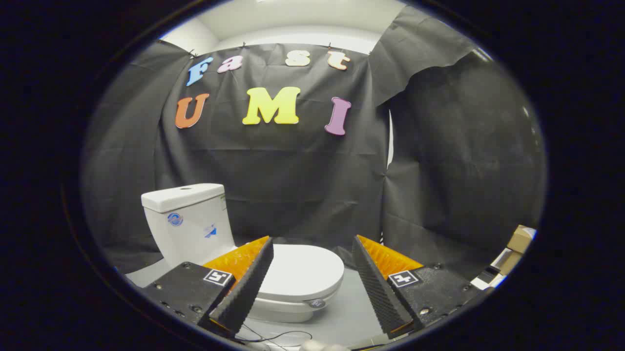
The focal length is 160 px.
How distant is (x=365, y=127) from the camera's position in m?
1.063

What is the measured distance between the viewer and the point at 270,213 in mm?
1164

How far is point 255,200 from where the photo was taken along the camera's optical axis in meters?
1.128

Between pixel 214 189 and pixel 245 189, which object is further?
pixel 245 189

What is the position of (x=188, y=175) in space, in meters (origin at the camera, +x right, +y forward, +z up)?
(-1.064, 0.979, 0.019)

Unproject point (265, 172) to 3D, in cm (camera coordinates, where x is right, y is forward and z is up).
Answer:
(-36.9, 109.7, 4.5)

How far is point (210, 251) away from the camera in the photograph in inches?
17.39

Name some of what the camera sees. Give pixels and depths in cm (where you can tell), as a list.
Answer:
- toilet lid (300, 272)
- white toilet bowl (288, 307)
- pale grey floor (351, 312)
- white cistern (188, 222): 35.8 cm
- thin dark cable (278, 336)

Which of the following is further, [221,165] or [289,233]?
[289,233]

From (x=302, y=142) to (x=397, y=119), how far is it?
682 mm

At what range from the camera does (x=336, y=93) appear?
103.7 cm

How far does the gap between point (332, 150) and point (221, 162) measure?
2.771 feet

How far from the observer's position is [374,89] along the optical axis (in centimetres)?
95.7

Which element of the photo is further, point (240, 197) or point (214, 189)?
point (240, 197)

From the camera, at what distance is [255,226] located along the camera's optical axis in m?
1.165

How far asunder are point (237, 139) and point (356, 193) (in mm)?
991

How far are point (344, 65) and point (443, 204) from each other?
134.6cm

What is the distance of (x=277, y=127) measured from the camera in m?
1.038
